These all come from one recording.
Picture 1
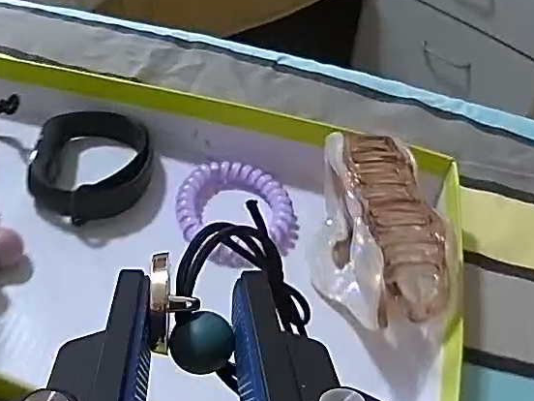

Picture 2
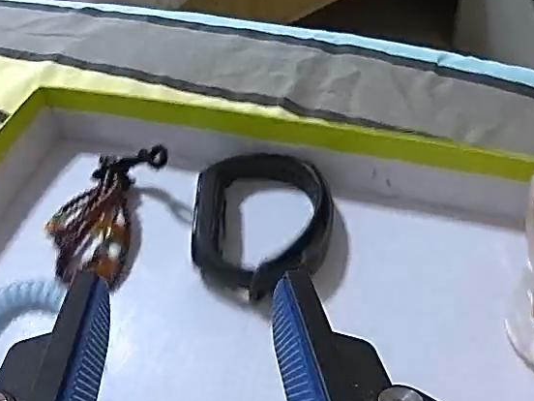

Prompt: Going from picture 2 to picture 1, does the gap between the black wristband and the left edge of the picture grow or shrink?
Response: shrink

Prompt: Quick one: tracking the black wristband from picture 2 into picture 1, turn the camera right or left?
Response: left

